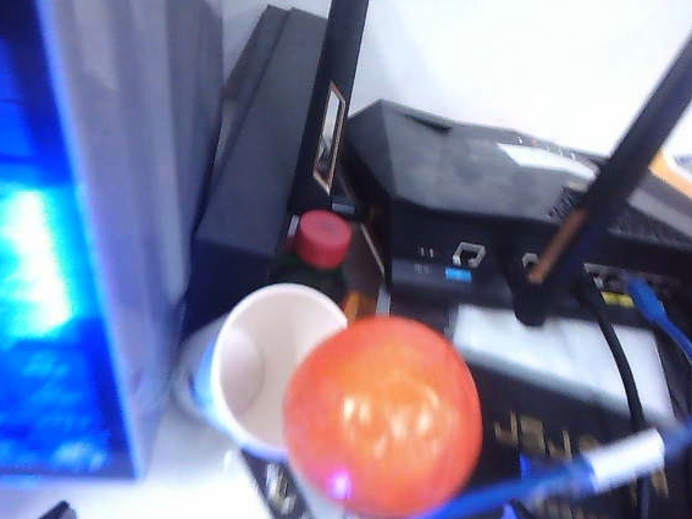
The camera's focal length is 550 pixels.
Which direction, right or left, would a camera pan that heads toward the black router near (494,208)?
right
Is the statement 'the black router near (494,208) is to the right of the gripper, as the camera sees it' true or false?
true
